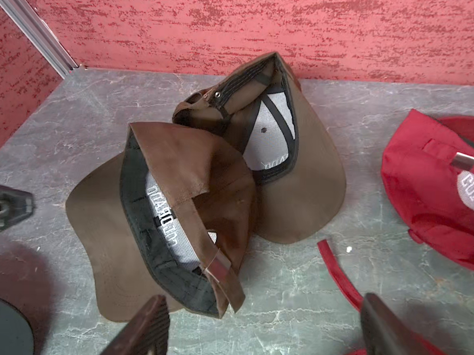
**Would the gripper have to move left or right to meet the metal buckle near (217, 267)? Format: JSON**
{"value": "left"}

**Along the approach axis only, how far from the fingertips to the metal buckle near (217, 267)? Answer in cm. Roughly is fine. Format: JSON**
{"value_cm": 10}

